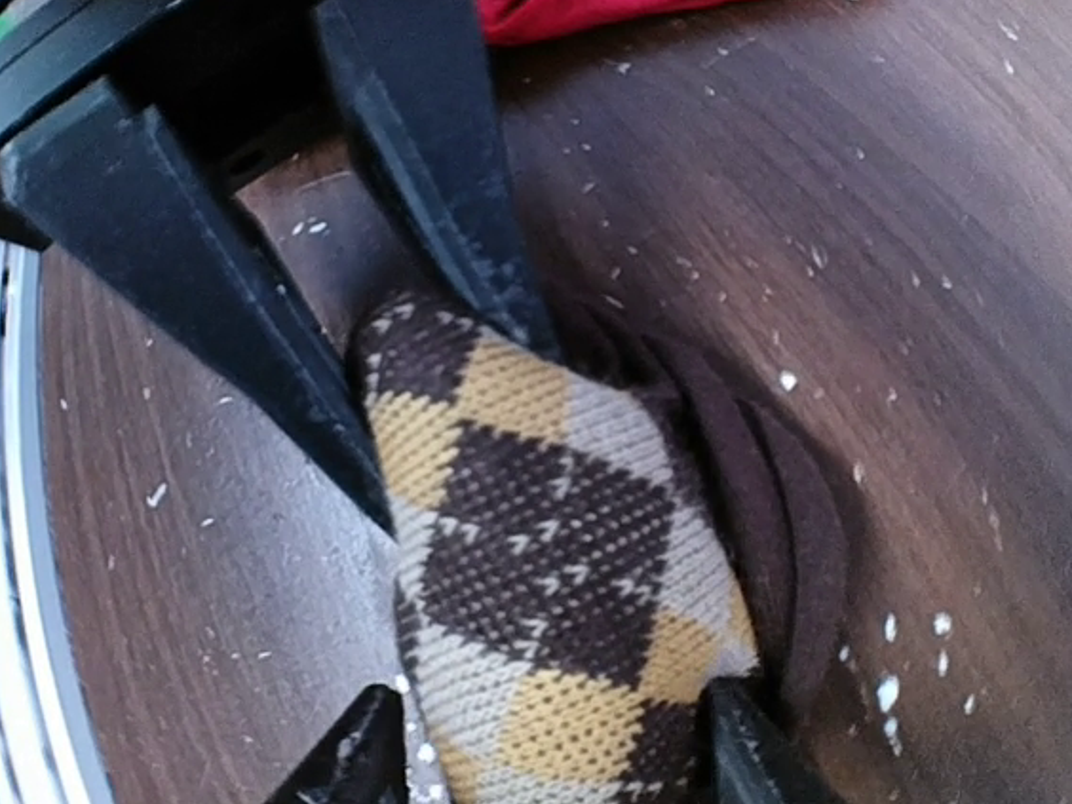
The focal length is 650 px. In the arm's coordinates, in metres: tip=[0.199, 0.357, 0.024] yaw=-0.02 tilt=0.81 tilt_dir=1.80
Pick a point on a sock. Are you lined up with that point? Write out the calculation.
Sock: at (550, 565)
Where the gripper would land if it went straight down: (549, 716)
Error right in the image ~ 0.009 m
Error up in the image ~ 0.023 m
Image right, in the arm's axes = (cos(yaw), sin(yaw)) = (cos(-0.02), sin(-0.02)) = (1.000, -0.020)
Image up, in the arm's axes = (-sin(yaw), cos(yaw)) = (0.020, 1.000)
Move = error right * image right + error up * image up = 0.009 * (1.000, -0.020) + 0.023 * (0.020, 1.000) = (0.009, 0.023) m
New position = tip + move = (0.199, 0.357) + (0.009, 0.023) = (0.208, 0.380) m
Distance to move = sqrt(0.009**2 + 0.023**2) = 0.025 m
Lined up (within 0.02 m)? 0.025 >= 0.02, so no
